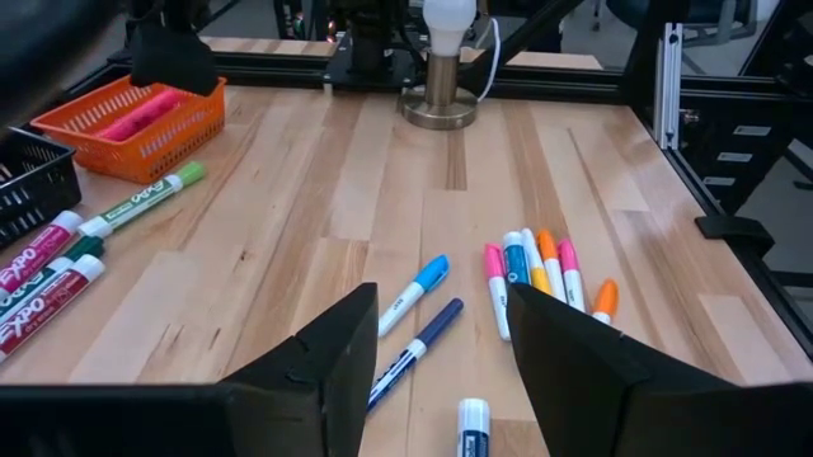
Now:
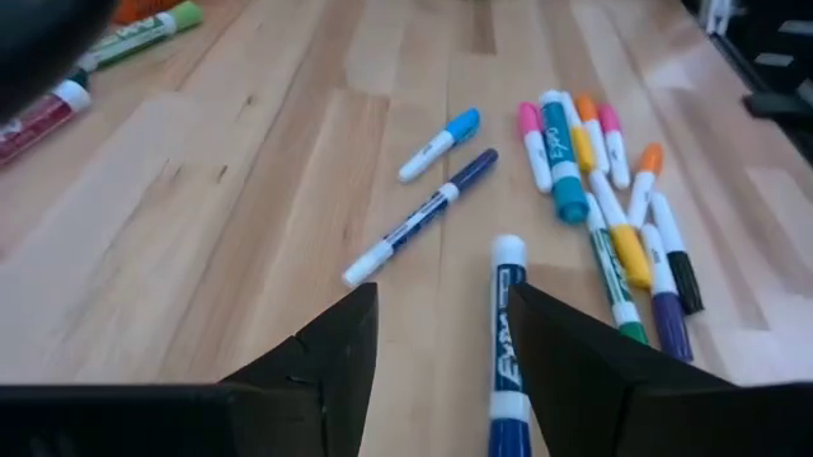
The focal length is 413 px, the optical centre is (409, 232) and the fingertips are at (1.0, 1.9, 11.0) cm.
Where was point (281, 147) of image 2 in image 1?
[269, 306]
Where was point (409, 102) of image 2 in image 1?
[386, 247]
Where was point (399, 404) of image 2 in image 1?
out of view
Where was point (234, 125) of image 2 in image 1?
[228, 283]
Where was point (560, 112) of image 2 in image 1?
[521, 254]
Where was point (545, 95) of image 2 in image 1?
[507, 236]
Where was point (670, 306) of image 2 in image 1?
out of view
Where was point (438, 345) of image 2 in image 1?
out of view
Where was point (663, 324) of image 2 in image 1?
out of view
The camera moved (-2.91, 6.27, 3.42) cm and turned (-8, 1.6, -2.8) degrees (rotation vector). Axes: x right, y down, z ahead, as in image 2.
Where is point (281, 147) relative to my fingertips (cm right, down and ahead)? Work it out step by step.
In image 1: (269, 306)
Lens distortion: small
Corrected for the turn = (269, 306) rotated by (8, -1.6, 2.8) degrees = (256, 241)
Parallax in y = 241 − 147 = 94 px
Pixels from centre = 241 − 232 = 9 px
Depth = (focal length × move down − pixels from centre × move ahead) / parallax = (413 × 6.27 − 9 × 3.42) / 94 = (2589.51 − 30.78) / 94 = 2558.73 / 94 = 27.2 cm
Right of the camera = (x − centre x) × depth / focal length = (281 − 409) × 27.2 / 413 = -8.4 cm
Down from the camera = (y − centre y) × depth / focal length = (147 − 232) × 27.2 / 413 = -5.6 cm
Offset = (right, down, depth) − fingertips = (-8.4, -5.6, 27.2) − (1.0, 1.9, 11.0) = (-9.4, -7.5, 16.2) cm
Between the fingers? no
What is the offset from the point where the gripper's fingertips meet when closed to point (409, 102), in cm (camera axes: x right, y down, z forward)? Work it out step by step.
In image 1: (386, 247)
Lens distortion: small
Corrected for the turn = (386, 247) rotated by (8, -1.6, 2.8) degrees = (375, 188)
Parallax in y = 188 − 102 = 86 px
Pixels from centre = 188 − 232 = -44 px
Depth = (focal length × move down − pixels from centre × move ahead) / parallax = (413 × 6.27 − (-44) × 3.42) / 86 = (2589.51 − (-150.48)) / 86 = 2739.99 / 86 = 31.9 cm
Right of the camera = (x − centre x) × depth / focal length = (409 − 409) × 31.9 / 413 = 0.0 cm
Down from the camera = (y − centre y) × depth / focal length = (102 − 232) × 31.9 / 413 = -10.0 cm
Offset = (right, down, depth) − fingertips = (0.0, -10.0, 31.9) − (1.0, 1.9, 11.0) = (-1.0, -11.9, 20.9) cm
Between the fingers? no
